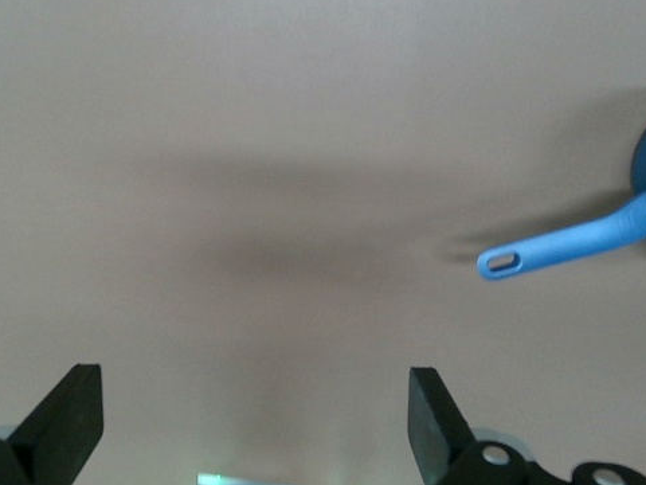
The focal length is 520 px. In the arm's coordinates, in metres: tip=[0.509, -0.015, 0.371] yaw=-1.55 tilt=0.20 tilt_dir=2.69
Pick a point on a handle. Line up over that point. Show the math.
Handle: at (567, 246)
Spot straight below the gripper: (313, 143)
Offset right in the picture ≈ 0.214 m
Offset up in the picture ≈ -0.067 m
Picture right, in the arm's axes = (cos(yaw), sin(yaw)) = (cos(-1.55), sin(-1.55)) = (0.021, -1.000)
Picture up, in the arm's axes = (-sin(yaw), cos(yaw)) = (1.000, 0.021)
Move = offset right * picture right + offset up * picture up = 0.214 * (0.021, -1.000) + (-0.067) * (1.000, 0.021) = (-0.063, -0.215) m
New position = tip + move = (0.509, -0.015) + (-0.063, -0.215) = (0.446, -0.230) m
Distance to move = sqrt((-0.063)^2 + (-0.215)^2) = 0.224 m
Lined up to begin with (within 0.02 m)? 0.224 >= 0.02, so no
